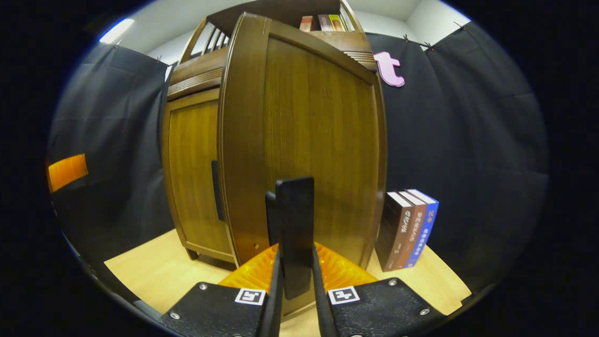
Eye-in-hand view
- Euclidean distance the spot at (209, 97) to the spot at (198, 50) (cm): 111.4
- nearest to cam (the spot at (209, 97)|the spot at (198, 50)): spot at (209, 97)
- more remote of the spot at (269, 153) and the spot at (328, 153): spot at (328, 153)
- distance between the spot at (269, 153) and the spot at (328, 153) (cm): 8.3
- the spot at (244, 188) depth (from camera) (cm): 13.4
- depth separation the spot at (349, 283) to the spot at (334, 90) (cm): 12.9
